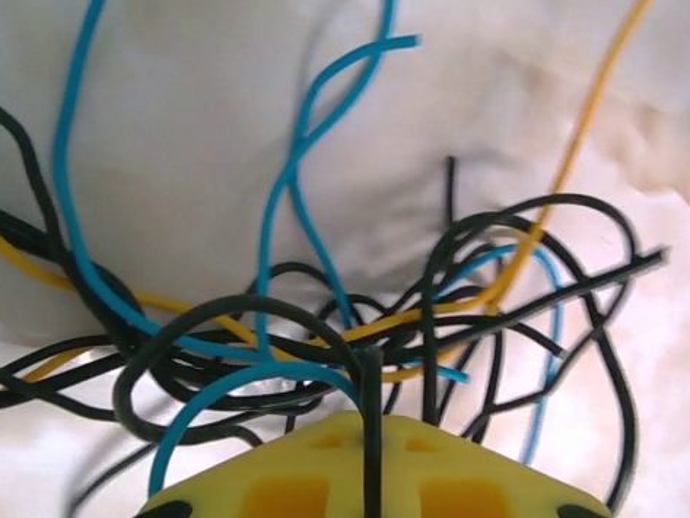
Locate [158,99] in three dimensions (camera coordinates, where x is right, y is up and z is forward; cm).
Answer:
(-3.0, 2.6, 9.2)

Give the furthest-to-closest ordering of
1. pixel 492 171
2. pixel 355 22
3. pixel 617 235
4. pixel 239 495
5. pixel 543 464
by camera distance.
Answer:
pixel 543 464
pixel 617 235
pixel 492 171
pixel 355 22
pixel 239 495

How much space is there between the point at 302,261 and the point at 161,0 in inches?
2.04

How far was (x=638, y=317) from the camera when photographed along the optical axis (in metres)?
0.161

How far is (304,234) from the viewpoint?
0.111 m

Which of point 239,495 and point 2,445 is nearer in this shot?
point 239,495

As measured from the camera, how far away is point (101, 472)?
0.113 meters

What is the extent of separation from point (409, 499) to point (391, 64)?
0.074 m

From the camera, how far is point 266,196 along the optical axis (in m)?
0.105

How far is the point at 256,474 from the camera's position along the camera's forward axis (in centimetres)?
7.4

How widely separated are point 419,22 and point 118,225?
2.54 inches

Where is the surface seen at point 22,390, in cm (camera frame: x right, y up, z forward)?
(-5.3, -2.2, 9.7)

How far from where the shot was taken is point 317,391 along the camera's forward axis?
0.376ft

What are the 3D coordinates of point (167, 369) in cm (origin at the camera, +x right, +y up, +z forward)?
(-3.0, -1.9, 10.0)

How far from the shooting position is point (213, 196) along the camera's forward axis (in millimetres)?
102

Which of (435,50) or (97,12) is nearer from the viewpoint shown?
(97,12)

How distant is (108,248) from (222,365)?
2.8 centimetres

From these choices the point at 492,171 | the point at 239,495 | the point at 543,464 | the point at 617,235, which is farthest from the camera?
the point at 543,464

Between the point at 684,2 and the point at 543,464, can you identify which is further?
the point at 543,464

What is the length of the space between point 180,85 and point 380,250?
1.99 inches

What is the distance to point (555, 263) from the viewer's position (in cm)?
13.8

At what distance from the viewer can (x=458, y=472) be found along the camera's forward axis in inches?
2.87

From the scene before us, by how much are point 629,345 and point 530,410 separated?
1.44 inches
